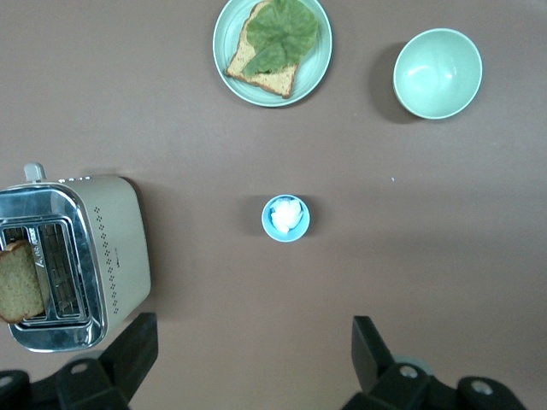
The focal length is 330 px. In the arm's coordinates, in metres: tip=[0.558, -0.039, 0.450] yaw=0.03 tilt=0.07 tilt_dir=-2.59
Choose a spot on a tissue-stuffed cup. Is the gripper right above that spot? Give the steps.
Tissue-stuffed cup: at (285, 215)
Going straight down, the gripper lands at: (284, 214)
Error right in the image ≈ 0.001 m
Error up in the image ≈ -0.003 m
Image right, in the arm's axes = (cos(yaw), sin(yaw)) = (cos(0.03), sin(0.03)) = (1.000, 0.030)
Image up, in the arm's axes = (-sin(yaw), cos(yaw)) = (-0.030, 1.000)
Move = error right × image right + error up × image up = 0.001 × (1.000, 0.030) + (-0.003) × (-0.030, 1.000) = (0.001, -0.003) m
Goal = tip + move = (0.558, -0.039) + (0.001, -0.003) = (0.559, -0.042) m
Distance to move = √(0.001² + (-0.003)²) = 0.003 m
Lined up (within 0.02 m)? 0.003 < 0.02, so yes
